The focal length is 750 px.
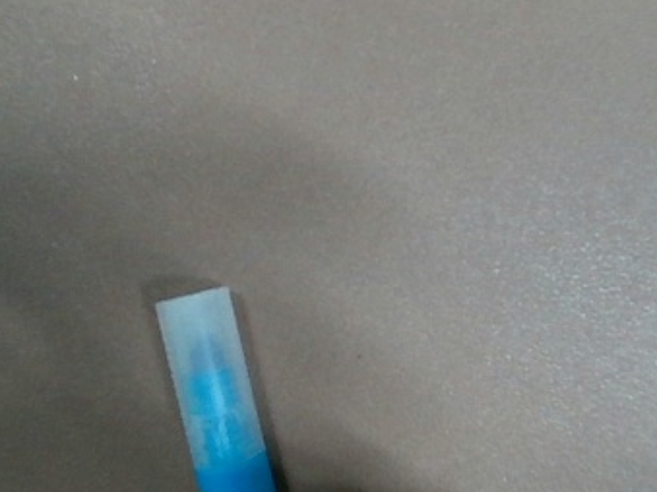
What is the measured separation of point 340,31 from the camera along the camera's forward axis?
157 millimetres

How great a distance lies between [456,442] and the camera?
155 millimetres

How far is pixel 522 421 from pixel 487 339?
18mm

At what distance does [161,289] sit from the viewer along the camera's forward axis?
157 millimetres

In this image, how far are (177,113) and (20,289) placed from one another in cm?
5.0

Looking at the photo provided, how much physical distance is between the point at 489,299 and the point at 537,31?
5.6cm

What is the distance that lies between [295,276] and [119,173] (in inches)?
1.70

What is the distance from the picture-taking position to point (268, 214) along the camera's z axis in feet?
0.51

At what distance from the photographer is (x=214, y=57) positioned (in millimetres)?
158

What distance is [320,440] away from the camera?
0.16 metres

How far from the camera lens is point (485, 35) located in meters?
0.15

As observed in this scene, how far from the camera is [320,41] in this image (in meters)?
0.16

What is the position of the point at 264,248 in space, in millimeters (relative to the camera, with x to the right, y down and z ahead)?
(-13, 1, 157)

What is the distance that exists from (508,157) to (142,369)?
3.47 inches

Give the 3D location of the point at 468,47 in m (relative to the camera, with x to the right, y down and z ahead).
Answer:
(0.029, -0.041, 0.155)

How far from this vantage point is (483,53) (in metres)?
0.15

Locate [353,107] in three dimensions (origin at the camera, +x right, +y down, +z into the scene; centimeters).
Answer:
(0.5, -2.9, 15.6)

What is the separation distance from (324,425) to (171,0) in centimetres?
9.4
